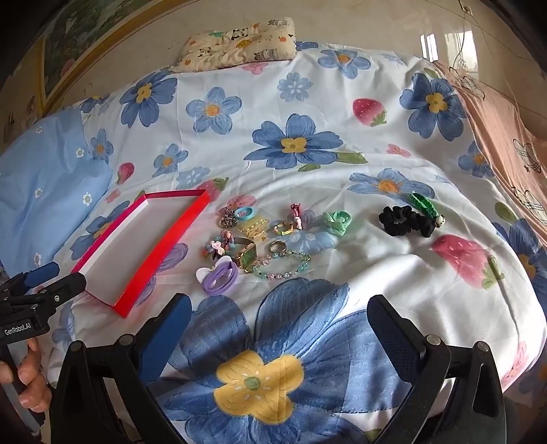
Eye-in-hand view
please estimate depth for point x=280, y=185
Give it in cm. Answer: Looks like 42.3 cm.
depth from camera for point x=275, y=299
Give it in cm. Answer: It's about 20.6 cm away.
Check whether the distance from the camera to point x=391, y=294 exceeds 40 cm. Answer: No.
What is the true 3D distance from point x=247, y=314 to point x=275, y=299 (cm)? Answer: I'd say 3.3 cm.
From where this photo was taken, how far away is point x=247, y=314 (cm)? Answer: Roughly 19.2 cm from the viewpoint.
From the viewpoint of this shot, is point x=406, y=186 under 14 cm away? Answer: No.
